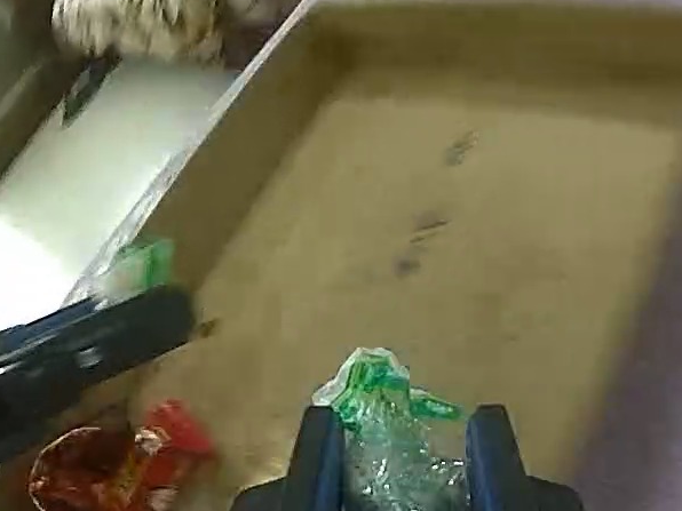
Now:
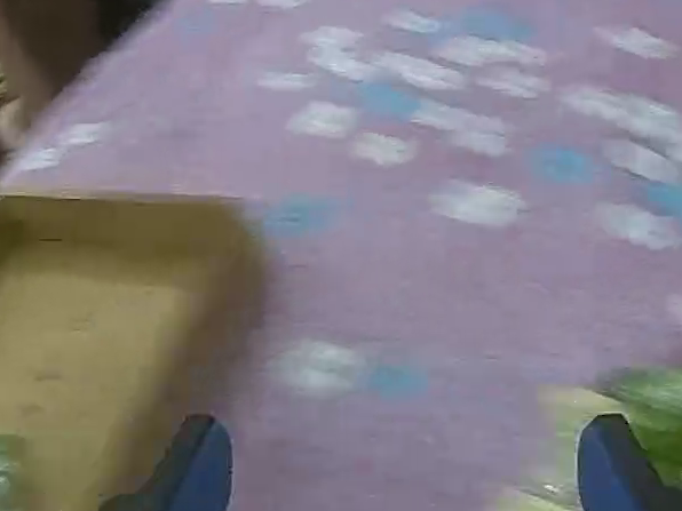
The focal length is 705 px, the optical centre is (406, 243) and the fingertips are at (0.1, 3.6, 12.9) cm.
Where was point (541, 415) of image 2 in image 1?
out of view
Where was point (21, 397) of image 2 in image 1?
[387, 250]
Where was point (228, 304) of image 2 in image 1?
out of view
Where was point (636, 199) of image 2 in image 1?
out of view
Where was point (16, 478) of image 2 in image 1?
[405, 352]
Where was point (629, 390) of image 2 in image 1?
out of view
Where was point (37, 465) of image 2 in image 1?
[433, 335]
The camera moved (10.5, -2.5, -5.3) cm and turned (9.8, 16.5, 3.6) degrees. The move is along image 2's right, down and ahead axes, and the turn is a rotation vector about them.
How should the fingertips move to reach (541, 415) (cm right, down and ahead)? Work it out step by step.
Match in image 1: out of view, so can't triangulate
Estimated depth: about 22.6 cm
Right of the camera: about 4.5 cm
Down from the camera: about 5.7 cm
Offset = (right, down, depth) - fingertips = (4.5, 5.7, 22.6) - (0.1, 3.6, 12.9) = (4.4, 2.1, 9.7) cm
Would the fingertips close on that exact spot? no
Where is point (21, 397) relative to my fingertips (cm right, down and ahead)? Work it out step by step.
Match in image 1: (387, 250)
Lens distortion: too large to triangulate
Estimated depth: about 29.9 cm
Right of the camera: about -18.7 cm
Down from the camera: about 7.5 cm
Offset = (right, down, depth) - fingertips = (-18.7, 7.5, 29.9) - (0.1, 3.6, 12.9) = (-18.8, 3.9, 17.0) cm
Would the fingertips close on that exact spot? no
